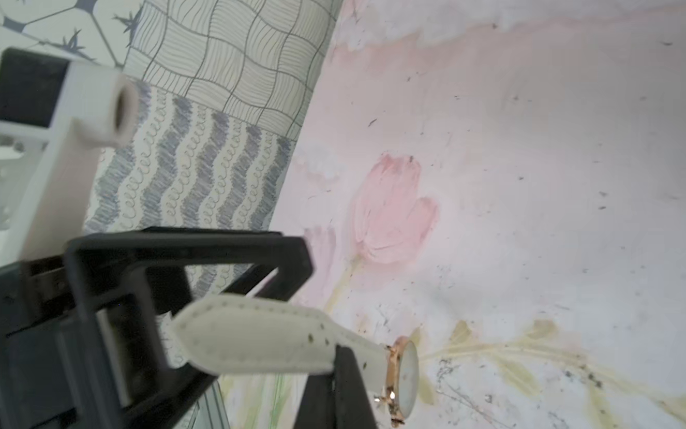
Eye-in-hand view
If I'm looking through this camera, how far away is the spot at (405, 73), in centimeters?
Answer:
36.6 cm from the camera.
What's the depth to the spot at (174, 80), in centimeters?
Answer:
About 46.0 cm.
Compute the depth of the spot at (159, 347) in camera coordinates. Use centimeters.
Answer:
The camera is 11.5 cm from the spot at (159, 347).
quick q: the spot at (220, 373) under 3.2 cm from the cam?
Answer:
No.
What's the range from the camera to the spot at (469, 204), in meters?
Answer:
Somewhere near 0.279 m.
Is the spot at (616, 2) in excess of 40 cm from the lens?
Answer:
No.
